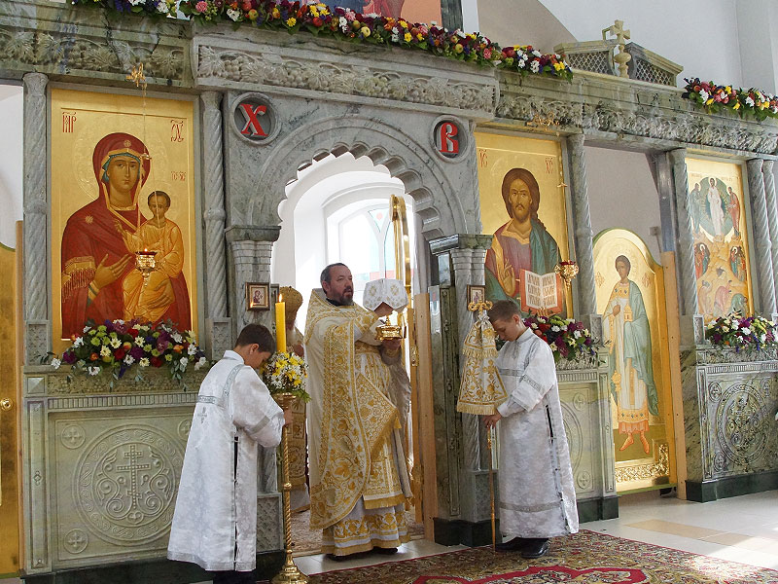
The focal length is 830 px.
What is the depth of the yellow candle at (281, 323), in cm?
529.3
